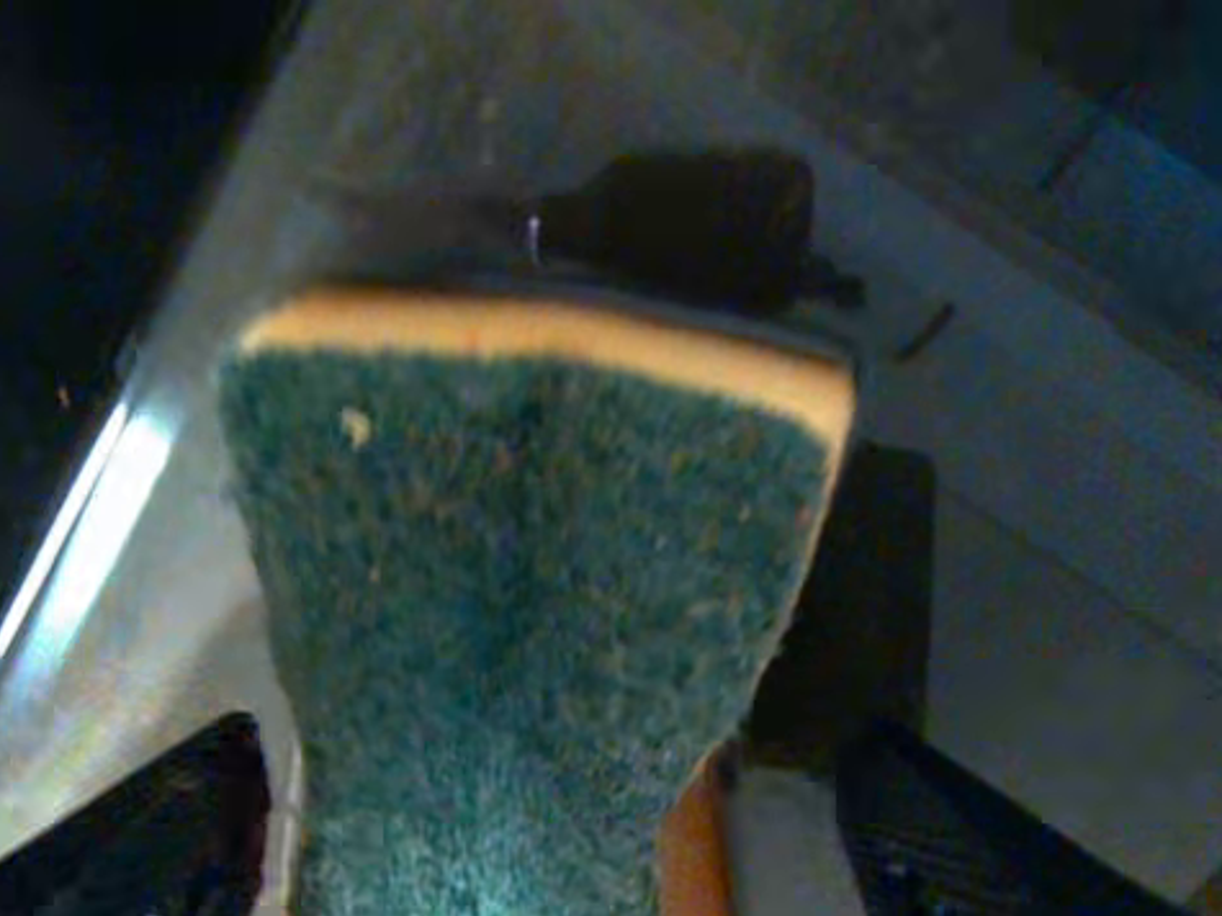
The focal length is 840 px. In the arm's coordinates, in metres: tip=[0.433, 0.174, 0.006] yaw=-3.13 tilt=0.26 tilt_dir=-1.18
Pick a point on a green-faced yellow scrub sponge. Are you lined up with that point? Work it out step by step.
Green-faced yellow scrub sponge: pixel (526, 618)
Where the gripper would land: (545, 760)
Offset right in the image: about 0.000 m
Offset up in the image: about 0.025 m
Image right, in the arm's axes = (cos(yaw), sin(yaw)) = (cos(-3.13), sin(-3.13)) = (-1.000, -0.012)
Image up, in the arm's axes = (-sin(yaw), cos(yaw)) = (0.012, -1.000)
Move = offset right * image right + offset up * image up = 0.000 * (-1.000, -0.012) + 0.025 * (0.012, -1.000) = (0.000, -0.025) m
Target = tip + move = (0.433, 0.174) + (0.000, -0.025) = (0.433, 0.149) m
Distance to move = sqrt(0.000^2 + (-0.025)^2) = 0.025 m
Lined up (within 0.02 m)? 0.025 >= 0.02, so no
